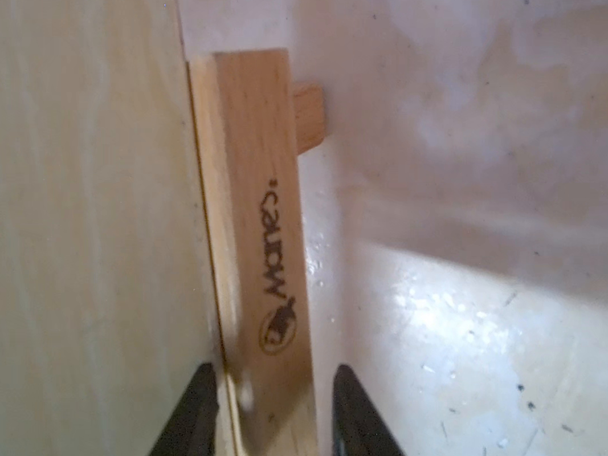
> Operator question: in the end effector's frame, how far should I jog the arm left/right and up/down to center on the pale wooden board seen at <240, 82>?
left by 0.5 cm and up by 6.9 cm
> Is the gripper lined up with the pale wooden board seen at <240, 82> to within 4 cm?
no
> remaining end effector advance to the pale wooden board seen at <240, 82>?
1.1 cm
